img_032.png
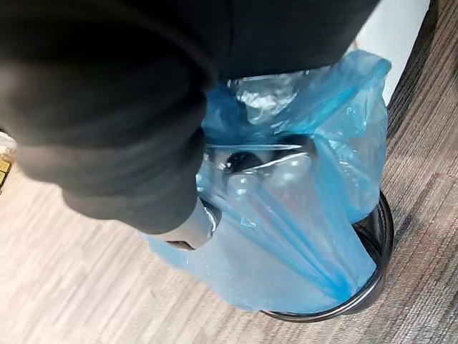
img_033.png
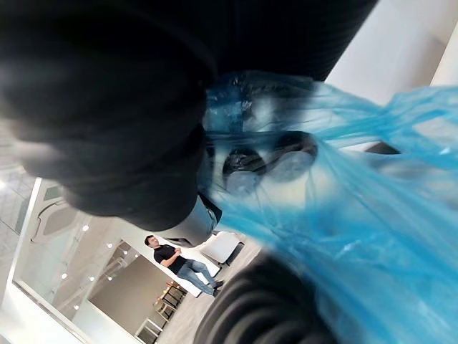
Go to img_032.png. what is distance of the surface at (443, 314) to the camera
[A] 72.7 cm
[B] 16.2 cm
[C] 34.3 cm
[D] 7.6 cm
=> C
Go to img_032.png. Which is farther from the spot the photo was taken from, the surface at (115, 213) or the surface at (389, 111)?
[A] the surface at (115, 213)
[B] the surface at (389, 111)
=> B
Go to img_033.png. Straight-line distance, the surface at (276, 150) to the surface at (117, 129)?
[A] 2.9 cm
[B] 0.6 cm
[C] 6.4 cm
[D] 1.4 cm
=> C
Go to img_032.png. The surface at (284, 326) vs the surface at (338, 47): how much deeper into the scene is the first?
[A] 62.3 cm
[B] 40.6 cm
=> B
